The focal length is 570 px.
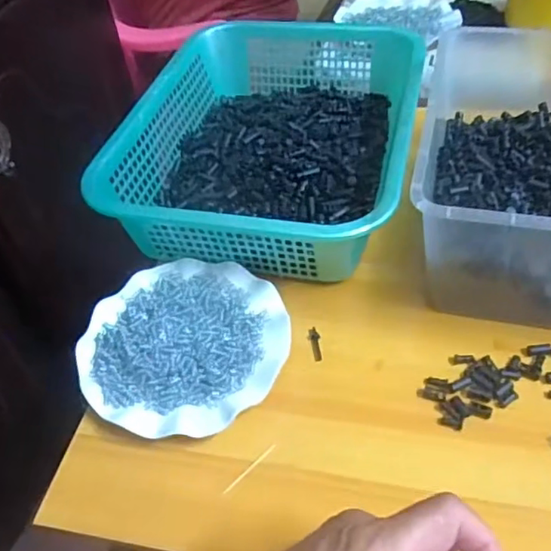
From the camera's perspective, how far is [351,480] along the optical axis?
1.446 feet

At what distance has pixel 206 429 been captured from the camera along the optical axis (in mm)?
448

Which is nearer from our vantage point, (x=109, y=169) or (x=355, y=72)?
(x=109, y=169)

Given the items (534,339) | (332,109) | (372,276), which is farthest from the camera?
(332,109)

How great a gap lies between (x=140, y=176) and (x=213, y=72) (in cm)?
22.2

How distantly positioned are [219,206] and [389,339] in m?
0.22

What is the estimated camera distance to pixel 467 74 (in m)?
0.85

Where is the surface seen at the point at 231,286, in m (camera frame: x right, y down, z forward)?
(-0.042, 0.011, 0.549)

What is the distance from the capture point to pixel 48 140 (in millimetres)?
761

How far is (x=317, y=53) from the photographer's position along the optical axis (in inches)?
34.56

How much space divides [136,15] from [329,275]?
2.527 ft

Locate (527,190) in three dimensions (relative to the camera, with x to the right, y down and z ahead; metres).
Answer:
(0.244, -0.082, 0.554)

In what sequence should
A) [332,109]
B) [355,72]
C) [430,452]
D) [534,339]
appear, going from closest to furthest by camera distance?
[430,452]
[534,339]
[332,109]
[355,72]

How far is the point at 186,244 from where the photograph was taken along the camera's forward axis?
0.56 meters

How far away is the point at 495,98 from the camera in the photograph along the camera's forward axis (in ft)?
2.80

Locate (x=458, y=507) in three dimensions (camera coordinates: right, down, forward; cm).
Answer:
(8.7, 11.0, 27.1)

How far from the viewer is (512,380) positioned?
0.47 metres

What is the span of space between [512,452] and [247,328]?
236 mm

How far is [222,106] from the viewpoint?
0.77m

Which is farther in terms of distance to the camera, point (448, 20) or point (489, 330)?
point (448, 20)

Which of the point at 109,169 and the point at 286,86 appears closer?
the point at 109,169

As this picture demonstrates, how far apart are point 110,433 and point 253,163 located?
30.8cm

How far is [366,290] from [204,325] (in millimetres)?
159
